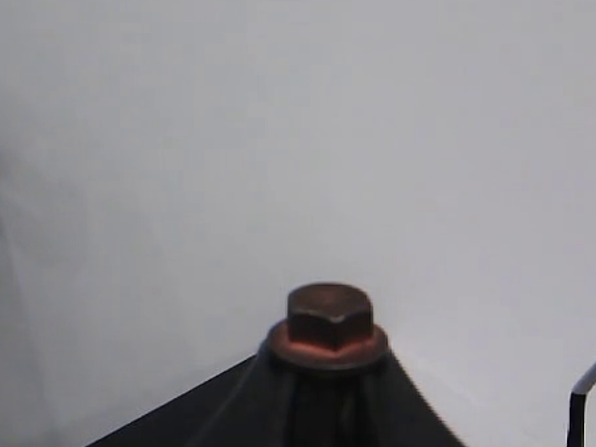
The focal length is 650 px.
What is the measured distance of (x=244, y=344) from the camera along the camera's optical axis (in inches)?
33.33

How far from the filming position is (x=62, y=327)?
3.425ft

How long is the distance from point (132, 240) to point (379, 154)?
410 millimetres

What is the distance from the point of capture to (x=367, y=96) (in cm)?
67.6

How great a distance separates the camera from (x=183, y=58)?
801mm

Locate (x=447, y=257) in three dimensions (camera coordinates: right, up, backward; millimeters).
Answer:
(153, -35, -663)

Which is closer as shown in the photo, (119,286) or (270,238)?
(270,238)

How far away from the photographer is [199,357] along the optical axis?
897 mm

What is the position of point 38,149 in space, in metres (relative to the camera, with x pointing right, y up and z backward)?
(-0.389, 0.111, -0.989)

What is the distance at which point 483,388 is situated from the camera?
67.1cm

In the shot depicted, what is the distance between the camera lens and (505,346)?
0.648 metres

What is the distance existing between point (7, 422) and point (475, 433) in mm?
862

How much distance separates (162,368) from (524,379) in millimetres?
512

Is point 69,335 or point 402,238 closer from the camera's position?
point 402,238

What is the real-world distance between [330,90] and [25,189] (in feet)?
1.862

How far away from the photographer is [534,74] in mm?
581

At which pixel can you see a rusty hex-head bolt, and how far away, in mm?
(331,317), 98 mm

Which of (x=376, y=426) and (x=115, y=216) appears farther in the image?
(x=115, y=216)
